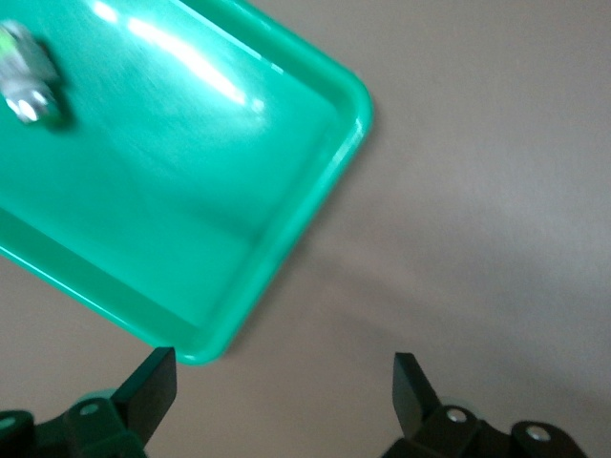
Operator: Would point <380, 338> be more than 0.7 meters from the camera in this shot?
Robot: no
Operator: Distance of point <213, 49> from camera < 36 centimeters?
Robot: yes
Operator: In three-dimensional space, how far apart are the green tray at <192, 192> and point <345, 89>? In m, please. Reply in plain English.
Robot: The green tray at <192, 192> and point <345, 89> sit about 0.138 meters from each other.
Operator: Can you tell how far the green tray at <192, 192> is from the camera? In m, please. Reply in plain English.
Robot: Looking through the camera, the green tray at <192, 192> is about 0.287 meters away.
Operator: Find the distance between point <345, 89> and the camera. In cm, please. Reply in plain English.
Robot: In camera coordinates, point <345, 89> has a depth of 24.0 centimeters.
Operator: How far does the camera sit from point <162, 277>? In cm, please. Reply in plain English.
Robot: The camera is separated from point <162, 277> by 30.5 centimeters.
